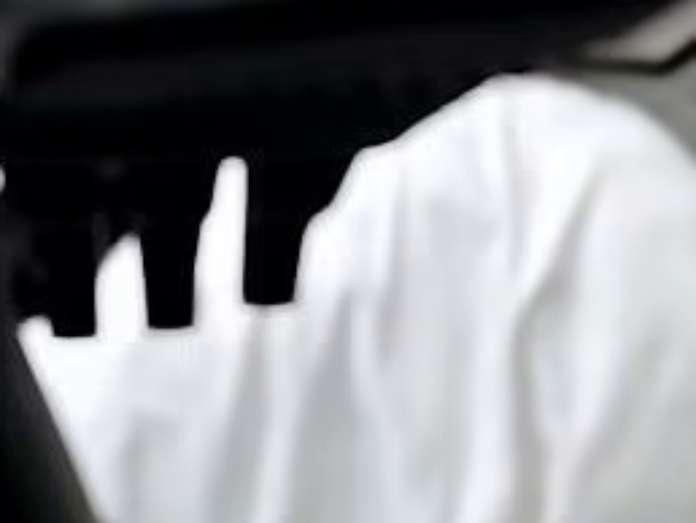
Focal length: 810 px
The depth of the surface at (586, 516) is 46.2 centimetres.
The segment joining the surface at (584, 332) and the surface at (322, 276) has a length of 13.7 centimetres.
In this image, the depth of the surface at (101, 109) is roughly 6.0 centimetres.
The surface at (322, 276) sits 46.5 centimetres from the camera.
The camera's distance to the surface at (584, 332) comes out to 45.6 centimetres.
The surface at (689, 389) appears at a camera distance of 45.5 centimetres.
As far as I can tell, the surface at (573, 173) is 47.2 centimetres from the camera.
